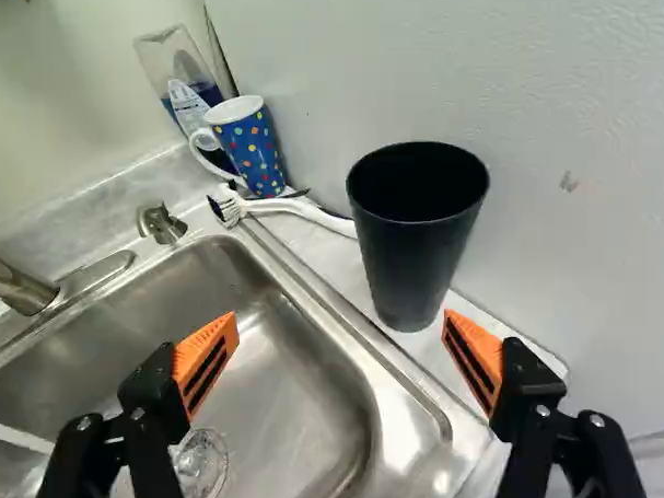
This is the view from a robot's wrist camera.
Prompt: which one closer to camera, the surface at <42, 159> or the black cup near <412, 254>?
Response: That would be the black cup near <412, 254>.

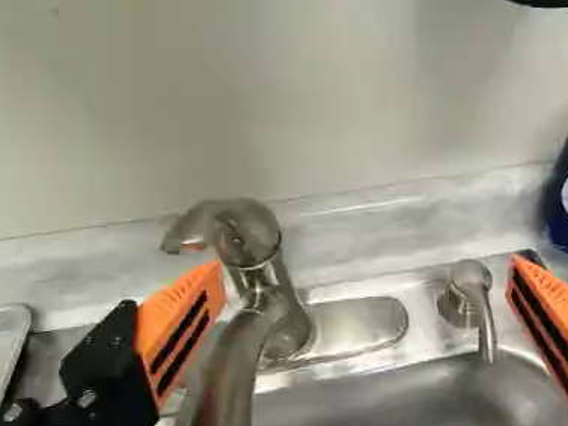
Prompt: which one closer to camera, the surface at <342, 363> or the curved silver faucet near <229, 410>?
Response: That would be the curved silver faucet near <229, 410>.

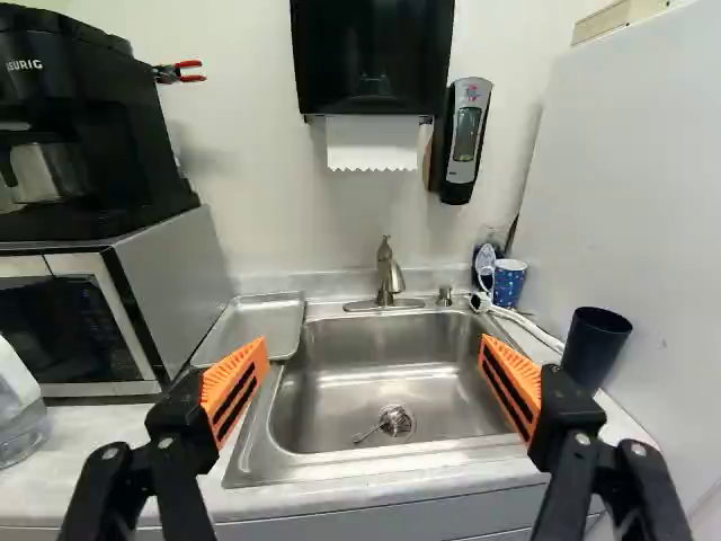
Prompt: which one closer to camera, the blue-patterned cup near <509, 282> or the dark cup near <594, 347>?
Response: That would be the dark cup.

